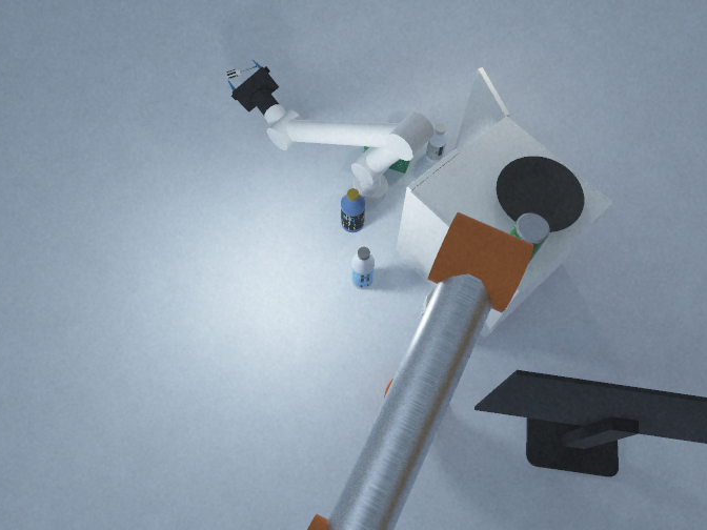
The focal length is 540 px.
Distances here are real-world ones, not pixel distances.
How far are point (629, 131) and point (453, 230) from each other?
1313mm

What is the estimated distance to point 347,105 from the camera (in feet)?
5.562

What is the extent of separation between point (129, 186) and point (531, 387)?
1211 millimetres

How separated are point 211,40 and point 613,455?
169.0 centimetres

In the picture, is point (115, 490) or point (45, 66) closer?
point (115, 490)

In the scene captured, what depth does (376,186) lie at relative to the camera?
1.504m

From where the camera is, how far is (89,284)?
144.2 centimetres

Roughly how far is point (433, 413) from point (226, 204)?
107.5cm

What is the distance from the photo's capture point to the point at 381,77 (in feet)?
5.727

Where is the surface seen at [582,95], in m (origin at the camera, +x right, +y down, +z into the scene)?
(0.748, -0.554, 1.726)

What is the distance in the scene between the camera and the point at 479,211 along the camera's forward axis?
116.9cm

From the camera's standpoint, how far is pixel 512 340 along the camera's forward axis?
138.1cm

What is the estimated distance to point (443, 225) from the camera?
116.8 centimetres

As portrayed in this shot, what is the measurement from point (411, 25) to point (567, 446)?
1411 mm

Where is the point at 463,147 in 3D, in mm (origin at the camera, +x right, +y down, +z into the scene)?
(324, -344, 1575)

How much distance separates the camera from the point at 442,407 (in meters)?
0.635

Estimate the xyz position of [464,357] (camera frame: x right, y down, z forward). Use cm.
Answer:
(13.4, 11.1, 64.6)

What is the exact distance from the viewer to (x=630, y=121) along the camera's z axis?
168.4cm

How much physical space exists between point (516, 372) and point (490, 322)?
0.428m
